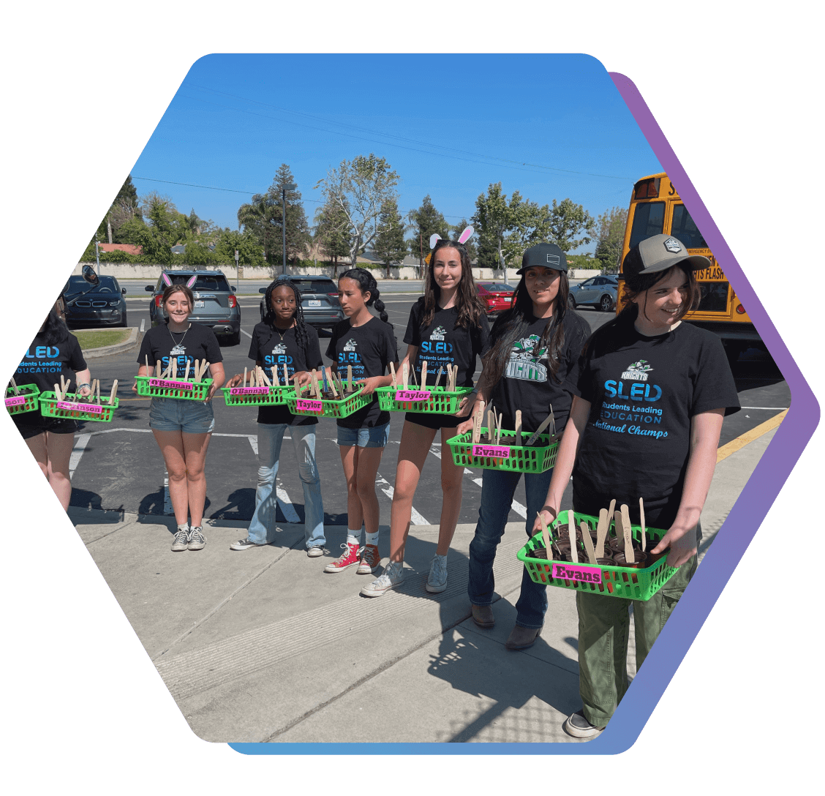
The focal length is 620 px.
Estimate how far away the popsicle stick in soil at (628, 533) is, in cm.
225.8
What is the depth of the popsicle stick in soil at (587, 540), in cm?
230.7
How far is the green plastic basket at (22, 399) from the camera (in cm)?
382.4
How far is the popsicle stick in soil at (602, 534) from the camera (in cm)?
232.8
